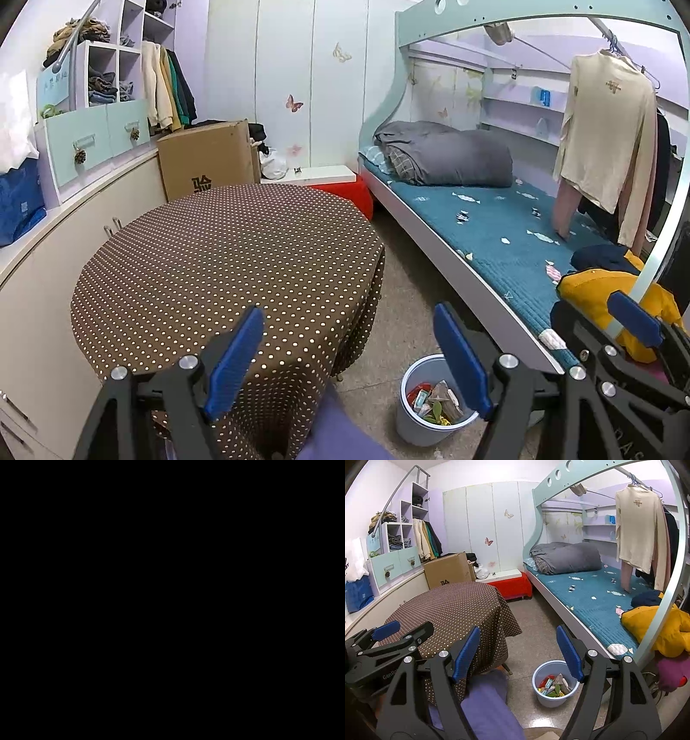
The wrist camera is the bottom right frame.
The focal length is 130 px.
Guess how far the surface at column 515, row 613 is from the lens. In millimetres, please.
1608 millimetres
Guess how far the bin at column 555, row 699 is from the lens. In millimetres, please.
436 millimetres
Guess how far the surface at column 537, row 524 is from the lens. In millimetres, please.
1824 millimetres
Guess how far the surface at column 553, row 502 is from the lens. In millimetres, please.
1680 millimetres
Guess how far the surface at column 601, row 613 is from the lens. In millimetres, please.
708 millimetres
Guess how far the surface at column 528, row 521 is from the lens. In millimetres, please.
1802 millimetres
